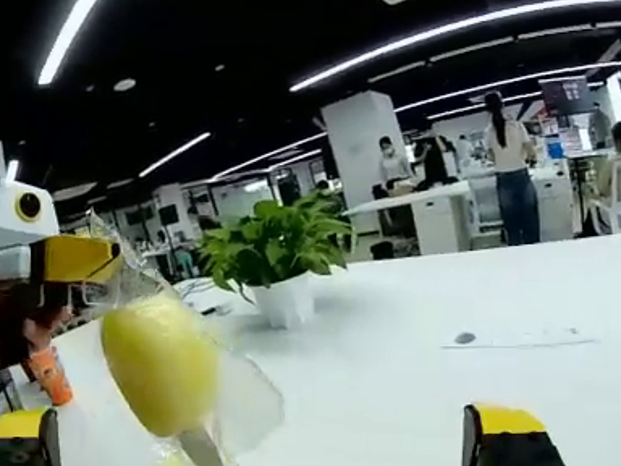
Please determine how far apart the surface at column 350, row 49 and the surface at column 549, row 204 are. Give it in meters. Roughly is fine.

2.79 meters

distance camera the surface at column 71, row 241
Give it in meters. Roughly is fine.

0.16 meters

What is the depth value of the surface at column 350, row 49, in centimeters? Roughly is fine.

371 centimeters

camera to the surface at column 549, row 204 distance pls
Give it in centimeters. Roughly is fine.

238 centimeters

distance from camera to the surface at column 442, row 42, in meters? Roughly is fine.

3.87 meters

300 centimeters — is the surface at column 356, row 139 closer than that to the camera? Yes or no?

no

